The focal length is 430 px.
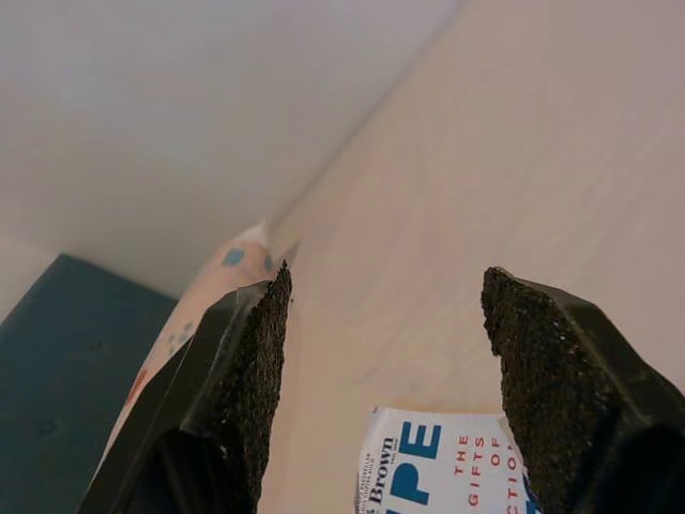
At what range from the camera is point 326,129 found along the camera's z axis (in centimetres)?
91.3

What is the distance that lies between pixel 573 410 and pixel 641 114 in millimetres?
335

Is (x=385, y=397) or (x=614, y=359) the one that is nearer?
(x=614, y=359)

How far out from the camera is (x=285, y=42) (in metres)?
0.818

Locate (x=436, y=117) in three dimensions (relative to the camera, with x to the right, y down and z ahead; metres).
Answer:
(0.142, -0.205, 0.638)

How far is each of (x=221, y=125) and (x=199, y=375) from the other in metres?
0.933

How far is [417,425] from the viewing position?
0.361m

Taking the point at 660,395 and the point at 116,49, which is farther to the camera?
the point at 116,49

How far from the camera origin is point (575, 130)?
14.51 inches

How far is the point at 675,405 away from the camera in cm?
6.0

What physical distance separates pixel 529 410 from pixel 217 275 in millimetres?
723

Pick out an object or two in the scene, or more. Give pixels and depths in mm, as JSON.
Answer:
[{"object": "book", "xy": [448, 466], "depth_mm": 316}]

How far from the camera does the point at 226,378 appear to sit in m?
0.064

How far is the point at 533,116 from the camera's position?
431 mm

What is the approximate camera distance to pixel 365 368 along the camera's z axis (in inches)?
18.40

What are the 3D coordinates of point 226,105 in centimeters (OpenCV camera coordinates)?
(-23.3, -31.1, 89.3)

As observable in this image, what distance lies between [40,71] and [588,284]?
1039 mm

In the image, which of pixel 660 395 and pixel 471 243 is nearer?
pixel 660 395
